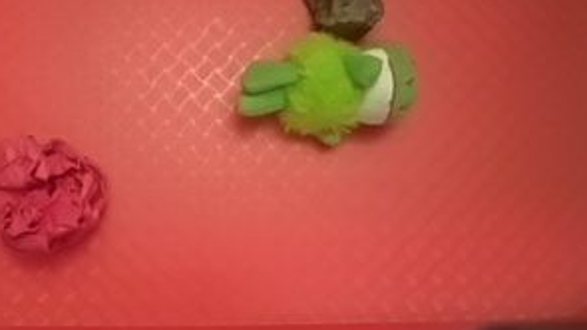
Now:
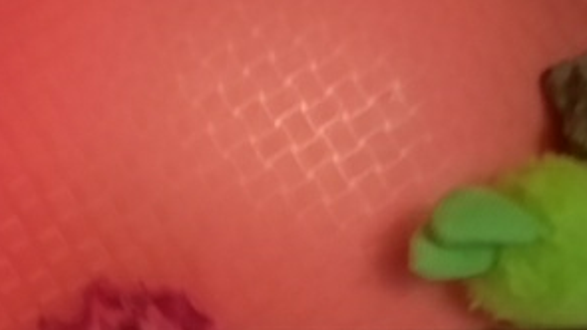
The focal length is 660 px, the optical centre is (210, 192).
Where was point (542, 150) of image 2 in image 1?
[306, 34]
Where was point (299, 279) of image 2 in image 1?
[188, 146]
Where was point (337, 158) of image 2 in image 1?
[192, 69]
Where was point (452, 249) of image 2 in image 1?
[258, 95]
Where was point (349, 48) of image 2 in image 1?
[185, 5]
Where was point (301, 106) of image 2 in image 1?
[164, 45]
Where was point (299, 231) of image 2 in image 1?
[181, 118]
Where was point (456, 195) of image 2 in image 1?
[252, 65]
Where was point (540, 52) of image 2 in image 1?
out of view
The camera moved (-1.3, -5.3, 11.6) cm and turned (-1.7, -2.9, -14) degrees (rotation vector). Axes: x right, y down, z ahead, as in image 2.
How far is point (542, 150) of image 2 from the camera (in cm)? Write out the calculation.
Same point in image 1: (306, 34)
Lens distortion: small
Without the rotation = (306, 34) rotated by (1.7, 2.9, 14) degrees = (379, 44)
Parallax in x = 379 - 542 = -163 px
Pixels from centre = 379 - 210 = 169 px
Depth = (focal length * move right - pixels from centre * move ahead) / parallax = (660 * (-1.3) - 169 * 11.6) / (-163) = (-858 - 1960.4) / (-163) = -2818.4 / (-163) = 17.3 cm
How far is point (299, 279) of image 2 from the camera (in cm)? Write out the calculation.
Same point in image 1: (188, 146)
Lens distortion: small
Without the rotation = (188, 146) rotated by (1.7, 2.9, 14) degrees = (235, 127)
Parallax in y = 127 - 279 = -152 px
Pixels from centre = 127 - 192 = -65 px
Depth = (focal length * move down - pixels from centre * move ahead) / parallax = (660 * (-5.3) - (-65) * 11.6) / (-152) = (-3498 - (-754)) / (-152) = -2744 / (-152) = 18.1 cm
